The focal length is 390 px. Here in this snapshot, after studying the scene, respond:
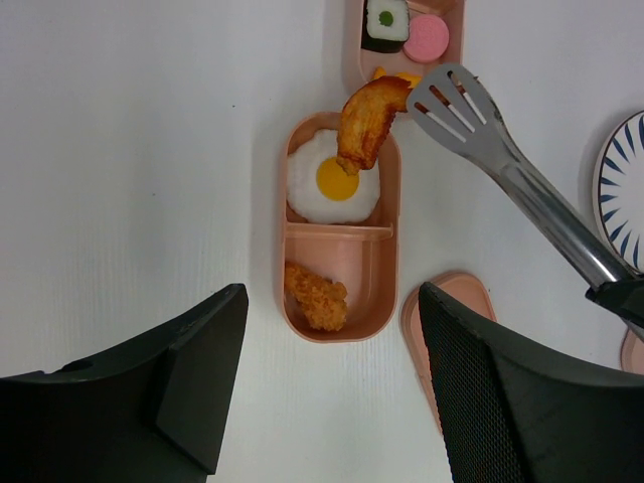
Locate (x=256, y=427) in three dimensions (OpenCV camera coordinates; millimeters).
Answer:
(-63, 165, 349)

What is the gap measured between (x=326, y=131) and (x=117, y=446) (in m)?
0.32

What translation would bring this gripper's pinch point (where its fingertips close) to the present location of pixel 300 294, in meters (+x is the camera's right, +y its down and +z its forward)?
(-0.023, 0.025, 0.182)

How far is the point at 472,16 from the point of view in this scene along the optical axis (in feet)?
1.33

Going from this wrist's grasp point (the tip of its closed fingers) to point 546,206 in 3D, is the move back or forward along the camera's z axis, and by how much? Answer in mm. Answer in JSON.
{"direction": "forward", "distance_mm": 85}

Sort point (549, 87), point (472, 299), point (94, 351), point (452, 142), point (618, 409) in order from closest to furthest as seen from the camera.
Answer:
point (618, 409) → point (452, 142) → point (94, 351) → point (472, 299) → point (549, 87)

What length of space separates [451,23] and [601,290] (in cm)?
28.0

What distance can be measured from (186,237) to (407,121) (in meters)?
0.23

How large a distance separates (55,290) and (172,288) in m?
0.09

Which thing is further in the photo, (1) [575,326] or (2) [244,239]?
(1) [575,326]

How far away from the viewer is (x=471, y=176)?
408mm

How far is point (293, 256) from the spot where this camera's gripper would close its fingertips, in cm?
20.4

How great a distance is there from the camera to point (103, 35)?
306mm

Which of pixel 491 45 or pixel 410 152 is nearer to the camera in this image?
pixel 410 152

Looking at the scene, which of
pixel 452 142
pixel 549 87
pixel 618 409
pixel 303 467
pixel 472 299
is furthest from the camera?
pixel 549 87

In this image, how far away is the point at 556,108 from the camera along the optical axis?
1.441 feet

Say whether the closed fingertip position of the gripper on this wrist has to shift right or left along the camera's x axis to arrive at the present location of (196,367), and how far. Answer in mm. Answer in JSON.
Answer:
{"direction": "left", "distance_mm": 34}

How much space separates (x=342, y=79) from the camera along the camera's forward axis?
1.196 ft

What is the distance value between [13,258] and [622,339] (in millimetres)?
636

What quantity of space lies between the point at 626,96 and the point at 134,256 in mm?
572

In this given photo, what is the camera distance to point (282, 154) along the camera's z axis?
35.0 centimetres

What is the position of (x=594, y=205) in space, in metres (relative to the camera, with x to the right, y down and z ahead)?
(0.307, -0.042, 0.448)

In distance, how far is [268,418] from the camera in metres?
0.35

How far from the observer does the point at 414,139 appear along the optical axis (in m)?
0.39

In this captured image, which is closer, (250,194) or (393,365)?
(250,194)

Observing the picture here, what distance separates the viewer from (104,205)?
1.015 ft

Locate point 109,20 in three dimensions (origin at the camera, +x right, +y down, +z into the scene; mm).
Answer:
(-173, -175, 307)
